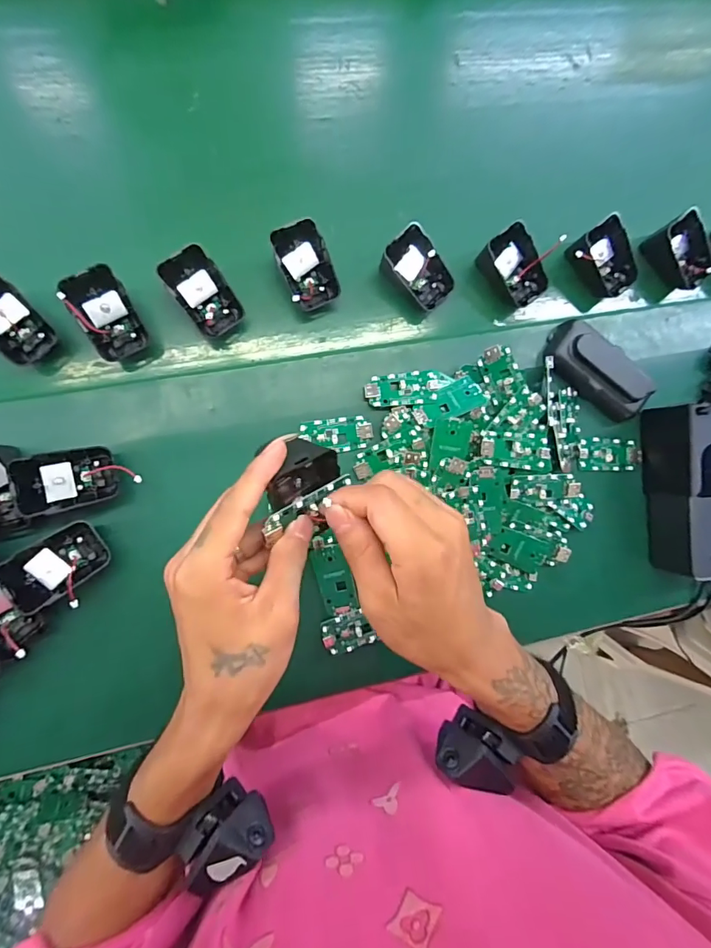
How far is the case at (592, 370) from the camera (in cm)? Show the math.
Endpoints: (550, 333), (643, 405)
Real size ≈ 11.0 cm
Size in pixels = √((643 - 550)² + (405 - 333)²) = 118 px
Focal length ≈ 450 px
Depth = focal length × real size / size in pixels = 450 × 11.0 / 118 = 41.9 cm
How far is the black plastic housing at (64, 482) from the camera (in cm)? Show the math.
Endpoints: (15, 494), (117, 471)
Real size ≈ 8.1 cm
Size in pixels = √((117 - 15)² + (494 - 471)²) = 105 px
Depth = focal length × real size / size in pixels = 450 × 8.1 / 105 = 34.7 cm
